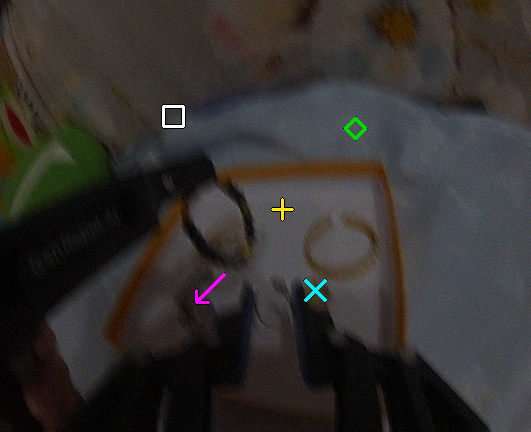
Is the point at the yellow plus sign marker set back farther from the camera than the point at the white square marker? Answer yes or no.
no

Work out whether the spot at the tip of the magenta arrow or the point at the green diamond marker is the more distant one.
the point at the green diamond marker

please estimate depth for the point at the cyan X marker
~15.1 cm

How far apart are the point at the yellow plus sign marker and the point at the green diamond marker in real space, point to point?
~13.3 cm

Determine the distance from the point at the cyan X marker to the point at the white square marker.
~36.9 cm

